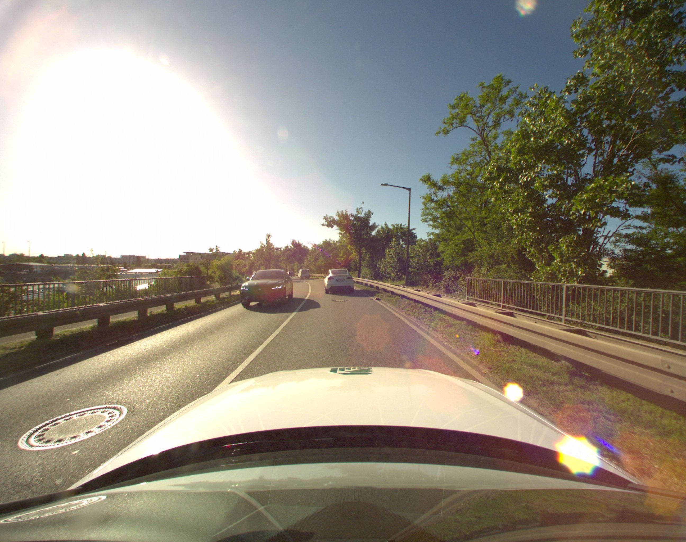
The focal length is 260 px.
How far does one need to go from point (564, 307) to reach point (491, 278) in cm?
325

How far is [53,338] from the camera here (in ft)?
17.2

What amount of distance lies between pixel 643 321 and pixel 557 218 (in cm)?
319

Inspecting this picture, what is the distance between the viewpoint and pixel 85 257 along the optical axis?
16807 mm

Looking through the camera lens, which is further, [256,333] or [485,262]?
[485,262]

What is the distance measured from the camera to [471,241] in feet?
47.2

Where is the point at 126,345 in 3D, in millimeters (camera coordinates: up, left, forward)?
(-1630, 4820, 5595)

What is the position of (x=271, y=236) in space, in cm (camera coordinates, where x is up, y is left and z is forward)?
(758, 1764, 5917)

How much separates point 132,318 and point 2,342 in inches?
101

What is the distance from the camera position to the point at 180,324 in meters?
7.69

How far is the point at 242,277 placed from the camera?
33746mm

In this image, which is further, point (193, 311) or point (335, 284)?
point (335, 284)

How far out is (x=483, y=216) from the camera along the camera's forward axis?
45.7ft

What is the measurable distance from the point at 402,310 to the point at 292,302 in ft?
18.6

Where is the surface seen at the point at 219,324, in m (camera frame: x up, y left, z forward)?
(-1.63, 3.87, 7.72)

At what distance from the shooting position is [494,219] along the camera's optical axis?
13457mm

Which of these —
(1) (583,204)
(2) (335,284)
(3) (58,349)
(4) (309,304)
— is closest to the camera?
(3) (58,349)

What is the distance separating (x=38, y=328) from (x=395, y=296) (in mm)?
11523

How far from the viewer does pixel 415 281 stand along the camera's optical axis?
72.9 feet

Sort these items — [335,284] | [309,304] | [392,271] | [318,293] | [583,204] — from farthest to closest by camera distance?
1. [392,271]
2. [318,293]
3. [335,284]
4. [309,304]
5. [583,204]

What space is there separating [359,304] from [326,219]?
17.2 metres

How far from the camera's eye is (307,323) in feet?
24.5

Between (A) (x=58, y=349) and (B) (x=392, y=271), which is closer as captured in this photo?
(A) (x=58, y=349)
